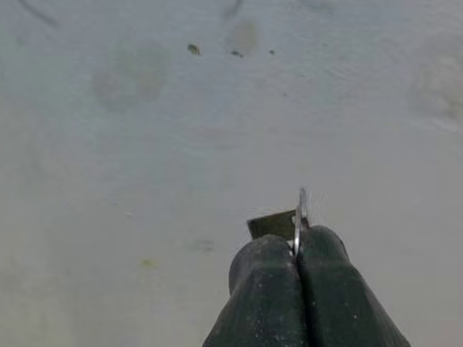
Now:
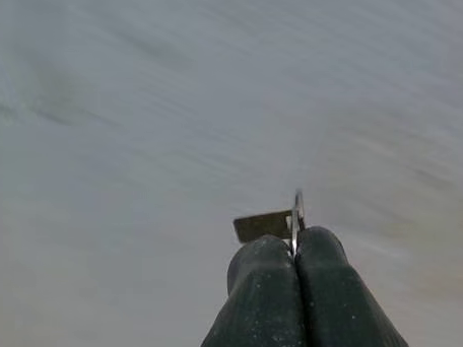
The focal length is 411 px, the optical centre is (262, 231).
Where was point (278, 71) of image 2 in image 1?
[367, 10]
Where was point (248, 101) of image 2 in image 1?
[348, 29]
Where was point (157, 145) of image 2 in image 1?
[286, 61]
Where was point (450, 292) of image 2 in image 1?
[460, 123]
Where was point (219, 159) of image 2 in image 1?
[328, 65]
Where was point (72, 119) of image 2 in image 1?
[227, 50]
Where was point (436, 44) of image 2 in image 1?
out of view
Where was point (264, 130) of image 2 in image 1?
[357, 44]
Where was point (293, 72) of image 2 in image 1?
[376, 10]
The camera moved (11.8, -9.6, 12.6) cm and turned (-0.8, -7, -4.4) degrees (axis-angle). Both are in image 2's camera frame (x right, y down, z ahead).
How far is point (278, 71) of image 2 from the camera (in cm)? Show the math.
Same point in image 1: (367, 10)
Lens distortion: small
Without the rotation = (367, 10) rotated by (0.8, 7, 4.4) degrees = (442, 4)
Disparity in x = 442 − 278 = 164 px
Pixels from centre = 442 − 262 = 180 px
Depth = (focal length × move right − pixels from centre × move ahead) / disparity = (411 × 11.8 − 180 × 12.6) / 164 = (4849.8 − 2268) / 164 = 2581.8 / 164 = 15.7 cm
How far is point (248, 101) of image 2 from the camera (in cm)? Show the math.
Same point in image 1: (348, 29)
Lens distortion: small
Without the rotation = (348, 29) rotated by (0.8, 7, 4.4) degrees = (419, 24)
Disparity in x = 419 − 248 = 171 px
Pixels from centre = 419 − 262 = 157 px
Depth = (focal length × move right − pixels from centre × move ahead) / disparity = (411 × 11.8 − 157 × 12.6) / 171 = (4849.8 − 1978.2) / 171 = 2871.6 / 171 = 16.8 cm
